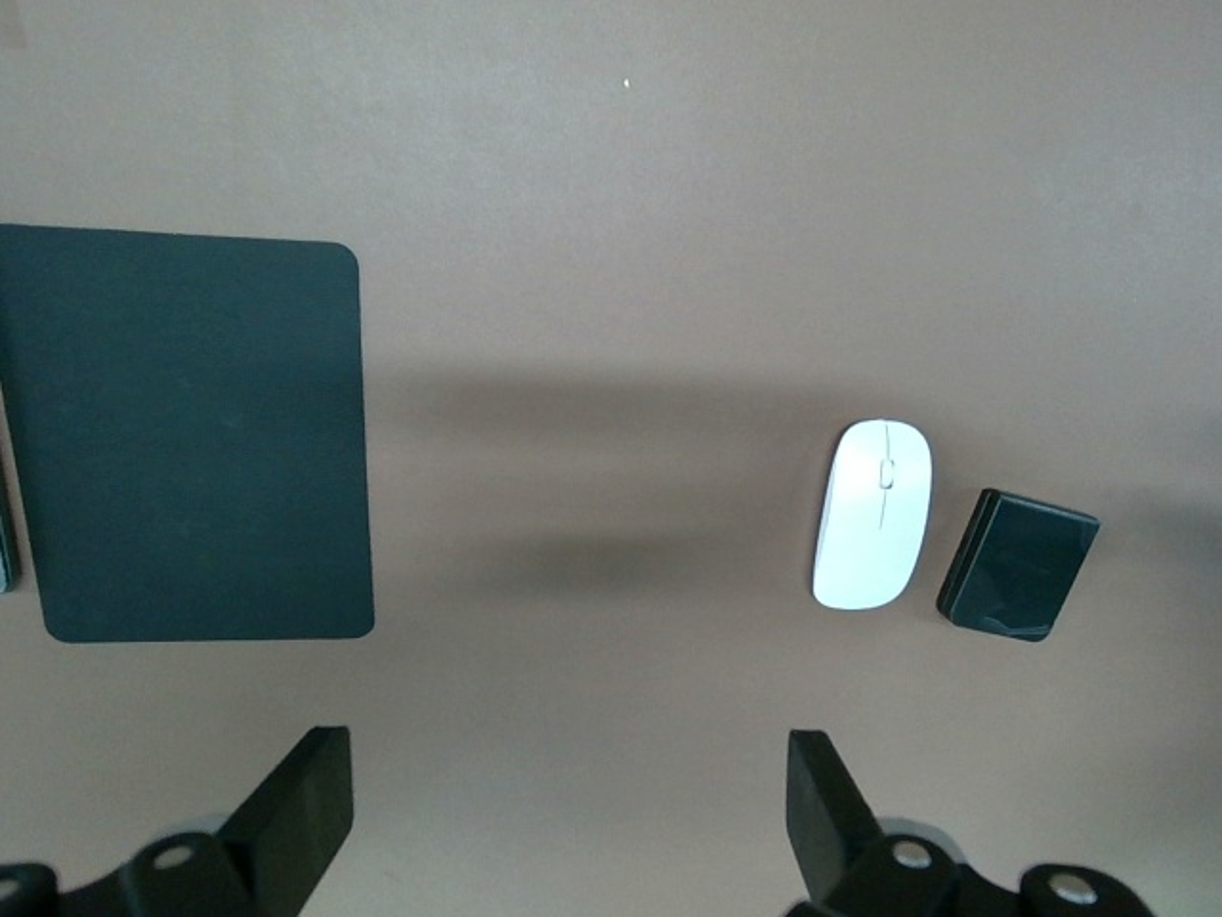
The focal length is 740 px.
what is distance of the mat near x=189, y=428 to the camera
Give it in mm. 358 mm
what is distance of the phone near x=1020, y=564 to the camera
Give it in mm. 437 mm
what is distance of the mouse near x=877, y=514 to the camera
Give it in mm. 400 mm
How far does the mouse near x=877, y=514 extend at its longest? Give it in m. 0.112 m
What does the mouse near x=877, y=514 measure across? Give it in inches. 2.4 in
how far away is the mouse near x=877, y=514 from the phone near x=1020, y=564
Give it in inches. 4.3 in
